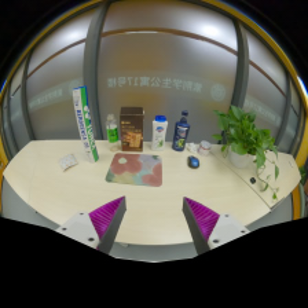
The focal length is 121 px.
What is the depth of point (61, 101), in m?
0.635
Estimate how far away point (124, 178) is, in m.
0.519
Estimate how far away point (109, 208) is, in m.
0.120
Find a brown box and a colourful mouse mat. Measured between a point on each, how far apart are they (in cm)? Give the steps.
Brown box: at (132, 129), depth ≈ 59.0 cm
Colourful mouse mat: at (135, 169), depth ≈ 56.6 cm
Difference across the image ≈ 19.7 cm
Depth difference = 59.0 - 56.6 = 2.4 cm
Straight-line distance = √(difference across the image² + depth difference²) = √(19.7² + 2.4²) = 19.8 cm
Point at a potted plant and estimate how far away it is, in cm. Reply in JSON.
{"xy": [248, 138], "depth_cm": 46.0}
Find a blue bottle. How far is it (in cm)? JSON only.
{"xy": [182, 131], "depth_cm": 62.0}
